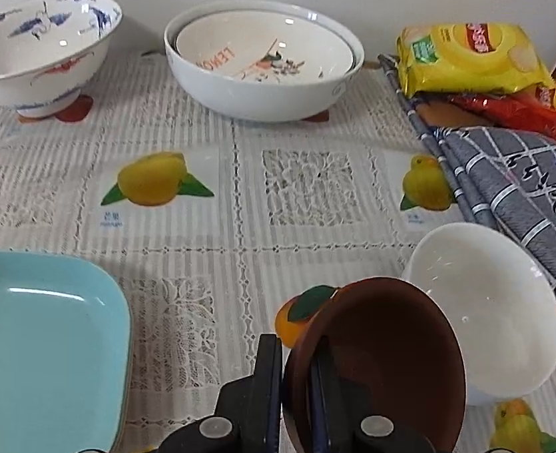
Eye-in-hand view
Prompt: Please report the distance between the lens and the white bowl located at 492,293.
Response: around 0.268 m

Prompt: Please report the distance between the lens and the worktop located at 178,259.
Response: around 0.282 m

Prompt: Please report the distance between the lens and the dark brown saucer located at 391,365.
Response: around 0.125 m

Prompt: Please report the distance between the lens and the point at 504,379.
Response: around 0.236 m

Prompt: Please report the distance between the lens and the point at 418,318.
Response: around 0.124 m

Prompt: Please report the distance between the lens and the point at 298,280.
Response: around 0.287 m

